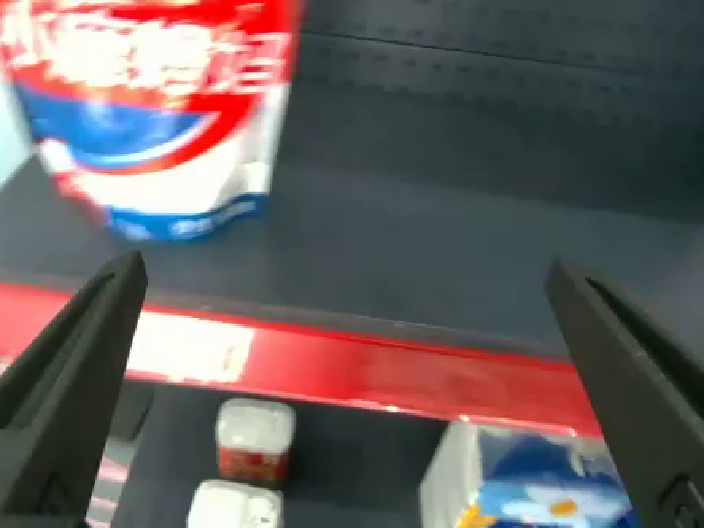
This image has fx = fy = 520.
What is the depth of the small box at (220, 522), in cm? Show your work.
True span ≈ 9.8 cm
Endpoints: (188, 522), (282, 522)
Span in the image = 282 - 188 = 94 px
Distance = focal length * true span / span in the image = 520 * 9.8 / 94 = 54.2 cm
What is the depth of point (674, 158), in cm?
46.0
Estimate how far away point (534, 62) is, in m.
0.477
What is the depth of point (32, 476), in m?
0.075
